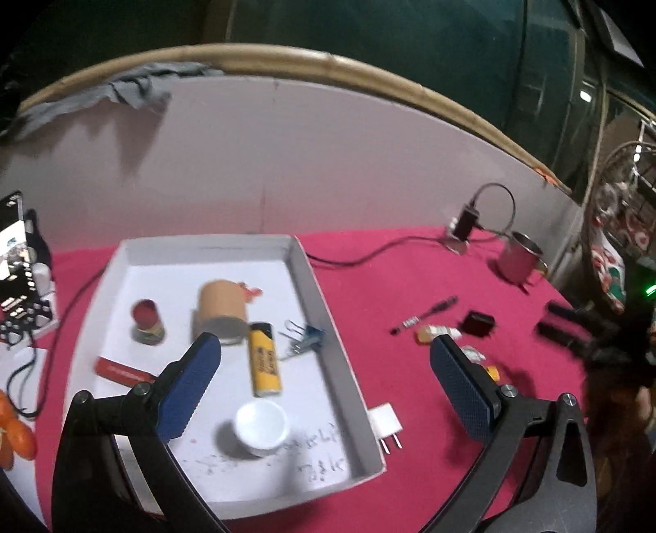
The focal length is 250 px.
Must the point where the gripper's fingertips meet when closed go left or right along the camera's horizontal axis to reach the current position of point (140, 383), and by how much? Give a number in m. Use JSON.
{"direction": "left", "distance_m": 0.064}

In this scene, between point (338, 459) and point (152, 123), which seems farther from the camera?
point (152, 123)

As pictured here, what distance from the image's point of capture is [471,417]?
6.6cm

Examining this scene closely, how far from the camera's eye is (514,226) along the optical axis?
0.77m

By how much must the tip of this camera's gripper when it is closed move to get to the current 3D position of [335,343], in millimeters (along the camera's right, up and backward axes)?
(11, -34, -95)

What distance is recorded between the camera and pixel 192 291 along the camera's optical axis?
0.28m

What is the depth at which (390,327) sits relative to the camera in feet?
0.98

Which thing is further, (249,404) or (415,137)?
(415,137)

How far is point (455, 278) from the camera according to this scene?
41.0cm

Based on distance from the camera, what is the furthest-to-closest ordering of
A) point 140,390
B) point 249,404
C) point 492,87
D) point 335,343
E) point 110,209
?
point 492,87 > point 110,209 > point 335,343 > point 249,404 > point 140,390

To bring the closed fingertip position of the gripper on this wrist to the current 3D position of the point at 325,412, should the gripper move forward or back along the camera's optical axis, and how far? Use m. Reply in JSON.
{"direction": "forward", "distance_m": 0.070}

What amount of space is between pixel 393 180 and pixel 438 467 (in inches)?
17.67

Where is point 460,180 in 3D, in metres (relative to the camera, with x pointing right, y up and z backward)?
(0.322, 0.207, -0.508)

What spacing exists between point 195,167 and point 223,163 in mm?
40

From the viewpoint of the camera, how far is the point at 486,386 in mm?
68

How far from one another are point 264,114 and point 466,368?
13.87 inches

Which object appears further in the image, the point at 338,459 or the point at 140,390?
the point at 338,459

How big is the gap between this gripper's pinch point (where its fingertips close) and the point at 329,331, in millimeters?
111

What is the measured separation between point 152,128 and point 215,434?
0.35 meters

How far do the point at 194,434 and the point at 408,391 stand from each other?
0.21 m

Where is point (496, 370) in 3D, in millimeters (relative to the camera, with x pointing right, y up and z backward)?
(216, -127, -243)

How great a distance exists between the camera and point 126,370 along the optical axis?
0.16 meters

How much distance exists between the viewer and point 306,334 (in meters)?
0.24

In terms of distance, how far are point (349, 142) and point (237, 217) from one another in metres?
0.21

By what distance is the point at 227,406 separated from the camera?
0.18m

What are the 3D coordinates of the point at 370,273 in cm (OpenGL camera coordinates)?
(7.1, -0.8, -38.0)

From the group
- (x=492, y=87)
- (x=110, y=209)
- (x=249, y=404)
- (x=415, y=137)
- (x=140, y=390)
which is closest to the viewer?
(x=140, y=390)
